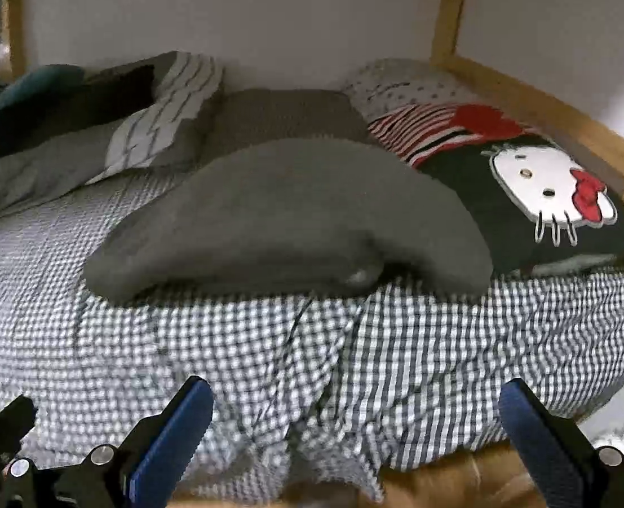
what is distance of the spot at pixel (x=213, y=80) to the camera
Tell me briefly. About 46.6 in.
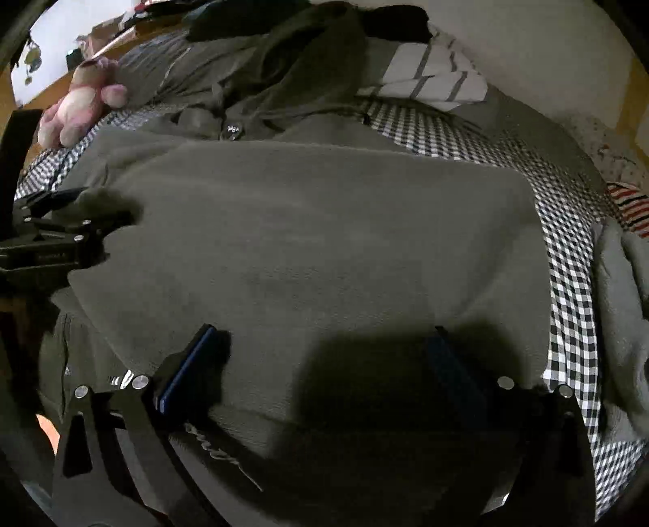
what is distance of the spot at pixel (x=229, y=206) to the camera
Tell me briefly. About 5.5 in.
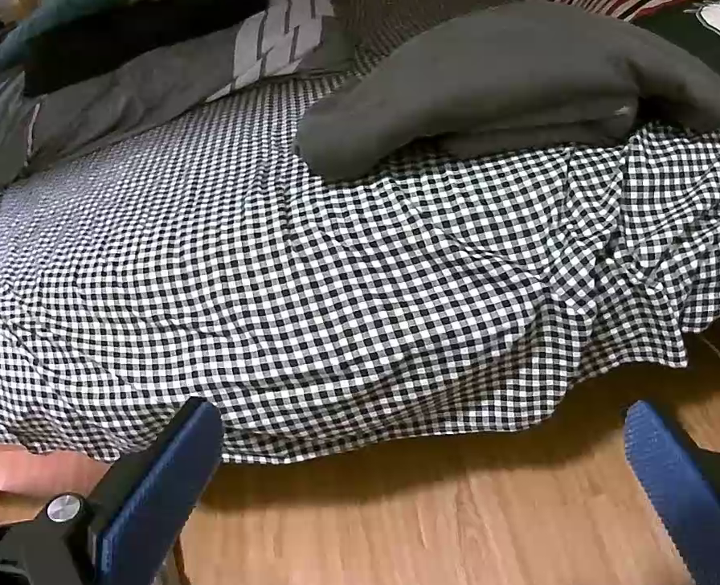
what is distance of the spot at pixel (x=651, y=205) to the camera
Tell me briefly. About 20.0 in.
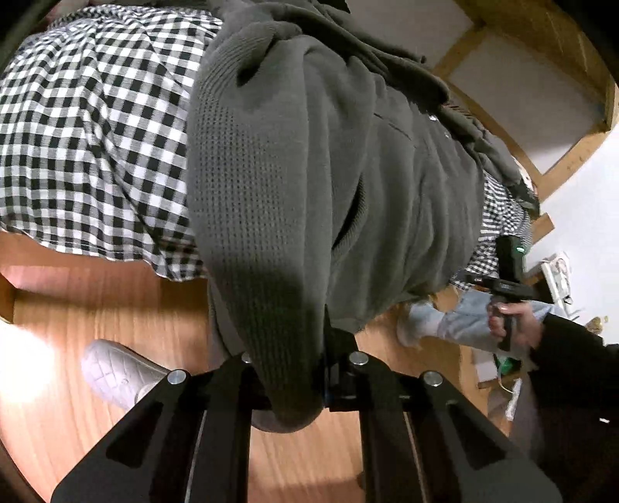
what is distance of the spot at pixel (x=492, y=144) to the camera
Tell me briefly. About 17.3 in.
